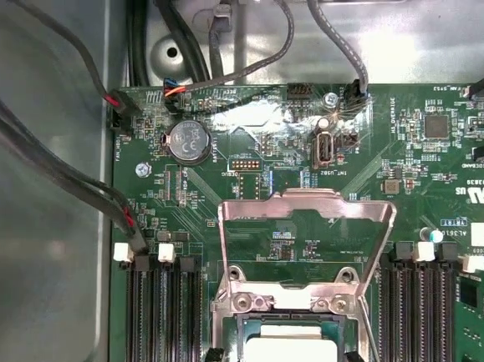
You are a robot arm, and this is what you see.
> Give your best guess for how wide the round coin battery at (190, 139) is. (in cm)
2.1
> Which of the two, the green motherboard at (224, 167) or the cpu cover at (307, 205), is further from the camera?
green motherboard
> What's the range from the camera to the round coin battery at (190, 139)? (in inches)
6.4
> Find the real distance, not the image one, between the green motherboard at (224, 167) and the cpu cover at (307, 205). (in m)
0.066
